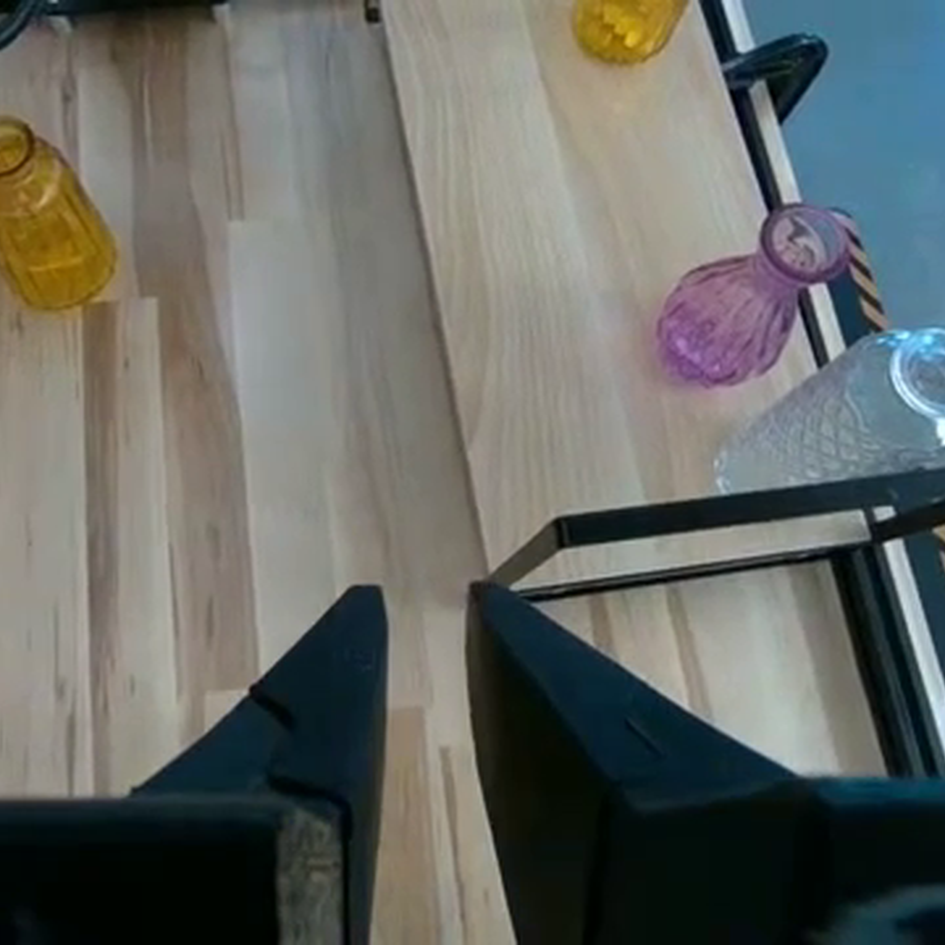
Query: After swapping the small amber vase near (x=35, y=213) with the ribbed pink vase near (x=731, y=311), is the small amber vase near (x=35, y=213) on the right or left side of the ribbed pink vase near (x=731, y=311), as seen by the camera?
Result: right
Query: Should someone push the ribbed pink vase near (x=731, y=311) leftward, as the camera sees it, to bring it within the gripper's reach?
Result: yes
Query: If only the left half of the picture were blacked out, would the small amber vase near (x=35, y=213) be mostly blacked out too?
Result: yes
